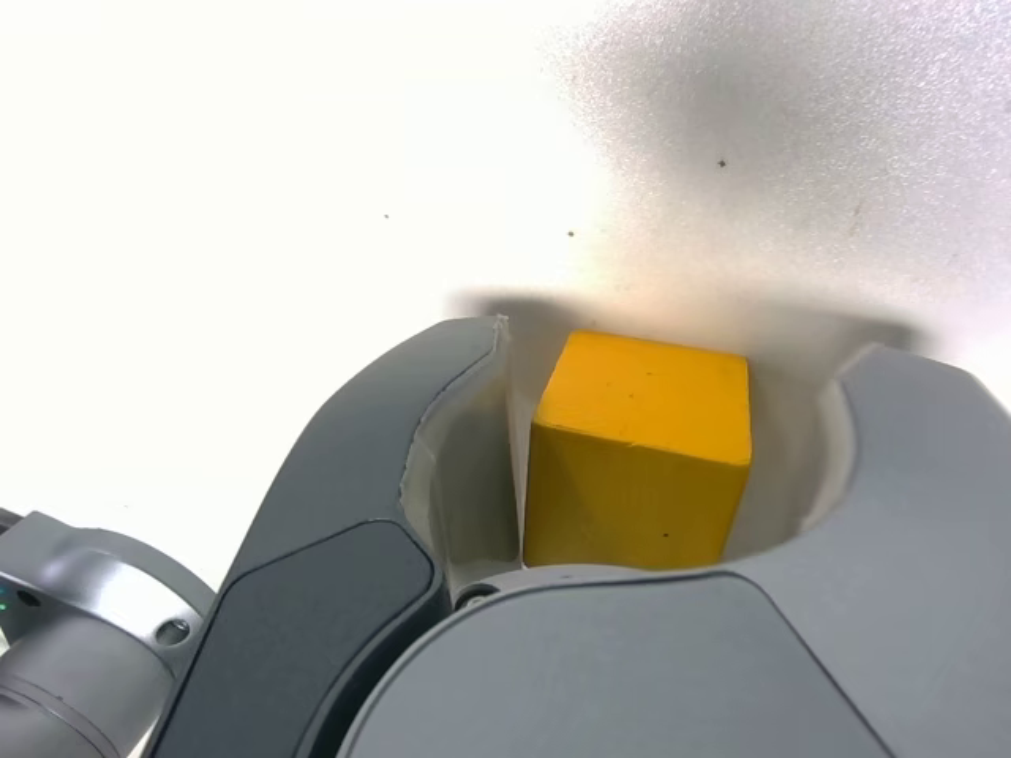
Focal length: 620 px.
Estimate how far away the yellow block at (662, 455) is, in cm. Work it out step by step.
Real size ≈ 3.9 cm
Endpoints: (531, 446), (749, 462)
Apparent size = √((749 - 531)² + (462 - 446)²) = 219 px
Depth = focal length · real size / apparent size = 620 · 3.9 / 219 = 11.0 cm
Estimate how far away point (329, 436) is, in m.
0.089
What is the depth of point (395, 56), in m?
0.126
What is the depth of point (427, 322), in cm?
15.9
